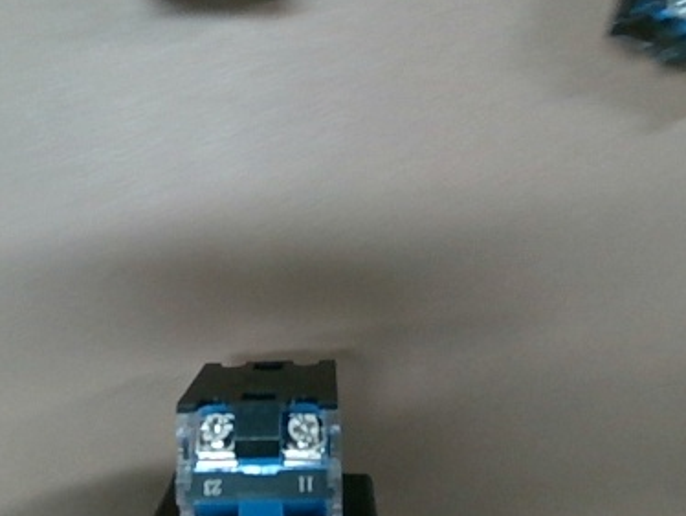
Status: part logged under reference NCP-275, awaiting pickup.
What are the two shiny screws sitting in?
A black, blue and clear plastic block

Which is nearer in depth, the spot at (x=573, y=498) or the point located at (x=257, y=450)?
point located at (x=257, y=450)

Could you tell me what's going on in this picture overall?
A small electrical-looking part with two silver screws and printed numbers sits near the bottom of the view. Part of another blue and black item shows in the top right corner, and a blurry dark shape peeks in at the top edge. The rest of the view is mostly empty.

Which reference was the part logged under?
NCP-275

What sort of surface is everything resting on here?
Things are resting on a plain, smooth greyish-beige surface with soft shadows across it.

